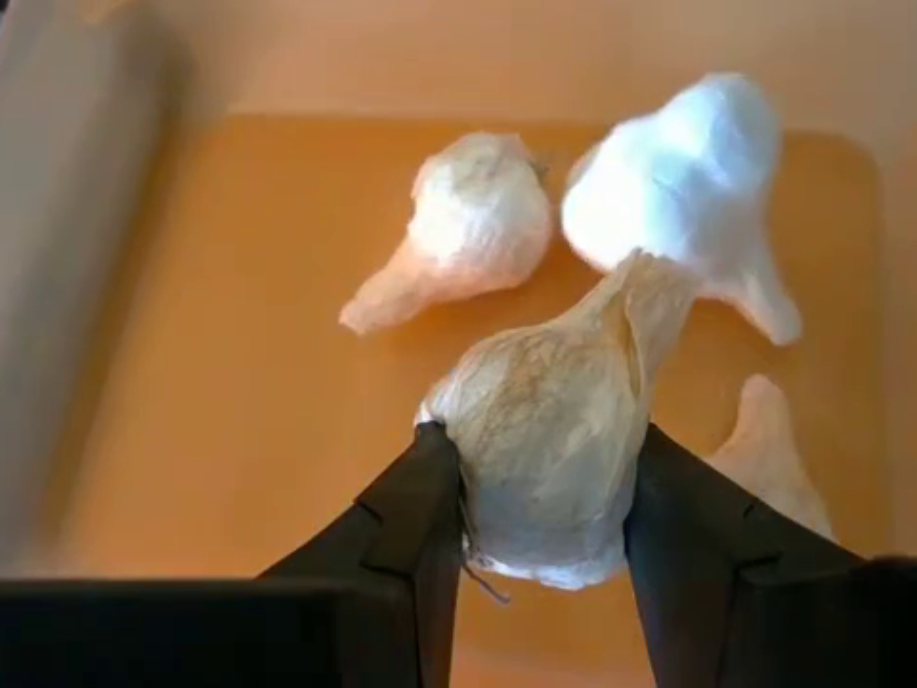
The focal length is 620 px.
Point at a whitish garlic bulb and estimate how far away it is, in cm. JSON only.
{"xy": [472, 249], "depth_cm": 16.0}
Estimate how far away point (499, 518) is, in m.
0.092
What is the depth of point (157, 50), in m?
0.200
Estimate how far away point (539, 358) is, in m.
0.095
